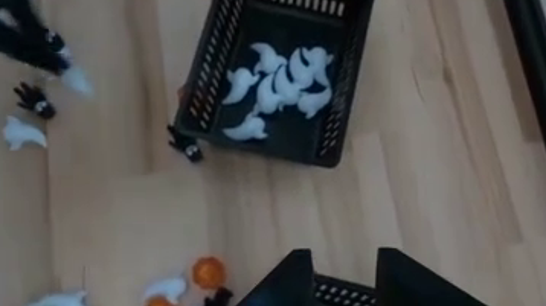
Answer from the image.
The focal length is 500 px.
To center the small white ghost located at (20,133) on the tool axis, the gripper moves 0.217 m to the left and 0.041 m down.
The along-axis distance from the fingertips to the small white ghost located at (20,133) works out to 0.267 m.
